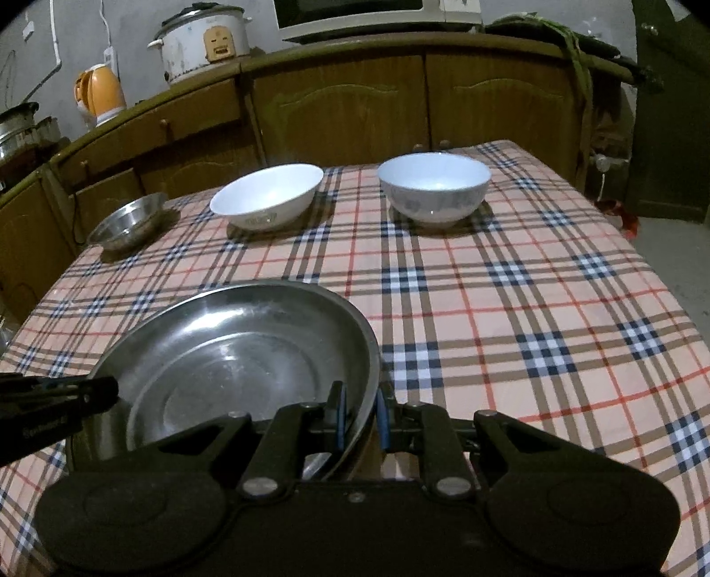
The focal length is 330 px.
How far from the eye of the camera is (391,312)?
0.263 m

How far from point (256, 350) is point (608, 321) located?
0.277 meters

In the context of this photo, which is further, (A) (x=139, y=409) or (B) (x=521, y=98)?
(B) (x=521, y=98)

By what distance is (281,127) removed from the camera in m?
0.624

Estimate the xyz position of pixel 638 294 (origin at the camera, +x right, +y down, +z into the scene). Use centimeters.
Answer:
(26.1, -1.5, 22.4)

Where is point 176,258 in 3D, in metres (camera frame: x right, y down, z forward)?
(-0.238, -0.070, 0.389)

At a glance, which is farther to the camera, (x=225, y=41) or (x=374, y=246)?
(x=225, y=41)

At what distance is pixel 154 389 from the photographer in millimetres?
196

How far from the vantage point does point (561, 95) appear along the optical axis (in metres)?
0.495

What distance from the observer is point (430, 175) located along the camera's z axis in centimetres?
37.6

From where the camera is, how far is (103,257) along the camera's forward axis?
1.469ft

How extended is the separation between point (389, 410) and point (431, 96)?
2.177 ft

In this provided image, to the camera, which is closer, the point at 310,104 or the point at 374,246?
the point at 374,246

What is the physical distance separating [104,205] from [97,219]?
0.071m

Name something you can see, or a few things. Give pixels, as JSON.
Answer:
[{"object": "rice cooker", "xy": [202, 42]}, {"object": "orange kettle", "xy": [100, 92]}]

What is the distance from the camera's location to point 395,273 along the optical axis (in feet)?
0.993

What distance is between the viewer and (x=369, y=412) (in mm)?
128

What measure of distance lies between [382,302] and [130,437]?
0.216 meters
